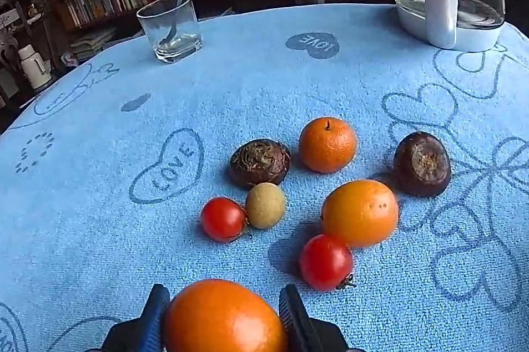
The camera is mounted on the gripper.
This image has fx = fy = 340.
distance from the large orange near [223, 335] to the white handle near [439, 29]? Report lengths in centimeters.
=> Just about 36.4 cm.
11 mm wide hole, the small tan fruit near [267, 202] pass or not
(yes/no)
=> No.
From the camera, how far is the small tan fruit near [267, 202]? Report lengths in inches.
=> Close to 7.9 in.
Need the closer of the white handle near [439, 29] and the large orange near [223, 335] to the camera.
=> It's the large orange.
